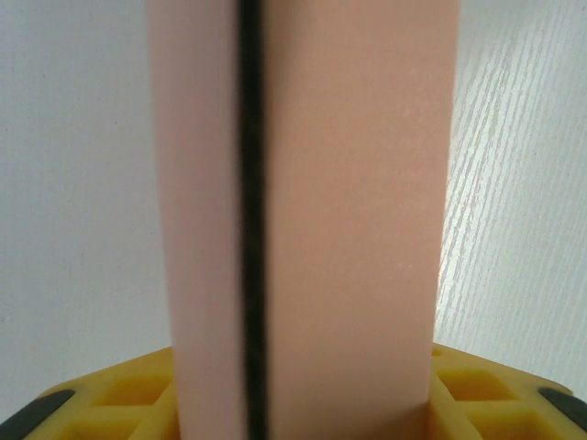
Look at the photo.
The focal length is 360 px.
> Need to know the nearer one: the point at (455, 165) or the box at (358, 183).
The box at (358, 183)
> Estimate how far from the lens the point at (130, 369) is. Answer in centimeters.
7.2cm
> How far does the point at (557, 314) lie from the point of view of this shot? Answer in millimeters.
161mm
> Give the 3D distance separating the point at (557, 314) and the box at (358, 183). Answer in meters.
0.162m
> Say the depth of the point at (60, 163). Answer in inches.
5.8in
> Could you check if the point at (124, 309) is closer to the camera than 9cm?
No
